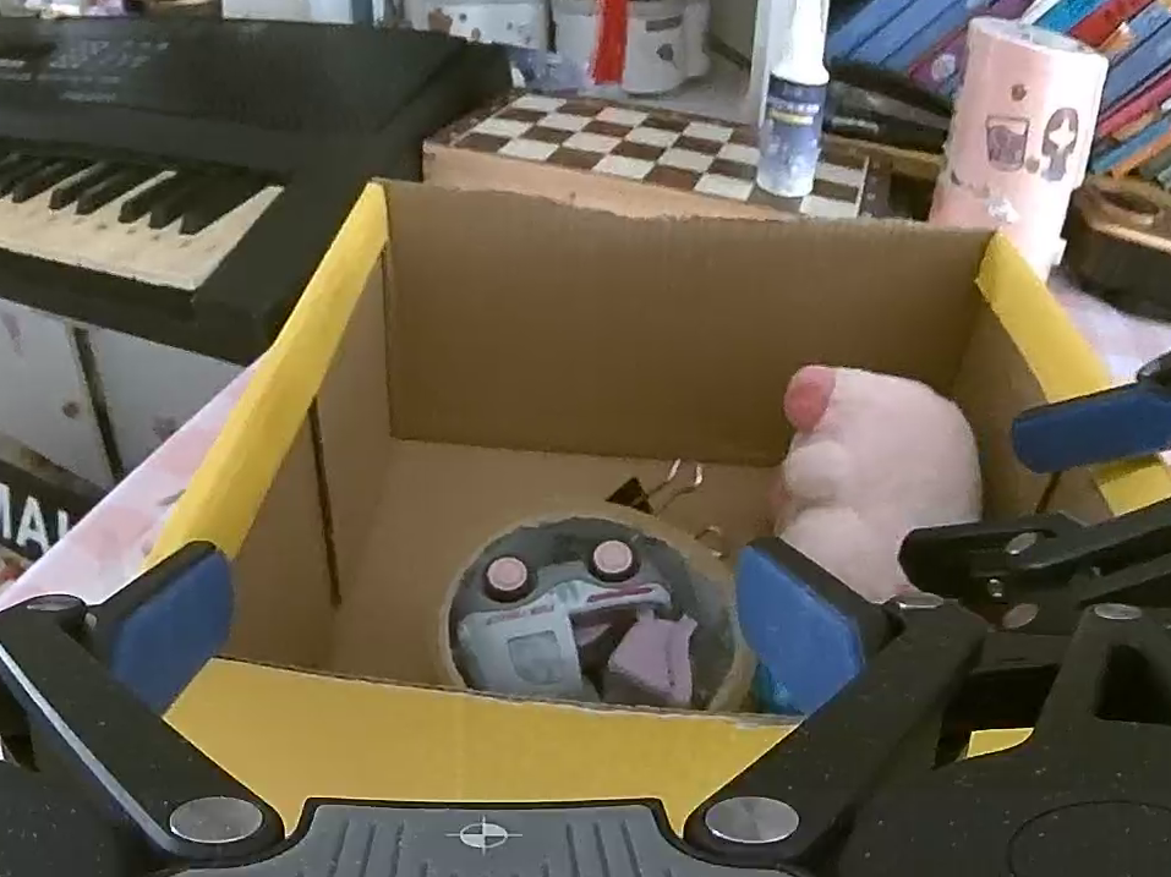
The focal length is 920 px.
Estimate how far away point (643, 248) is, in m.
0.32
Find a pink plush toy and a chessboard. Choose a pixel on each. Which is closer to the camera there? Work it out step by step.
Pink plush toy: pixel (881, 458), depth ≈ 26.6 cm
Chessboard: pixel (575, 148), depth ≈ 55.5 cm
Depths: 26.6 < 55.5
Answer: pink plush toy
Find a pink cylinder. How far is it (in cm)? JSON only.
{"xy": [1030, 98], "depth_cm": 42.2}
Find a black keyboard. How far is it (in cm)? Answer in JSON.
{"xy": [140, 175], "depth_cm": 59.2}
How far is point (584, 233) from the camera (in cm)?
32.2
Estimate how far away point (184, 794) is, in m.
0.06
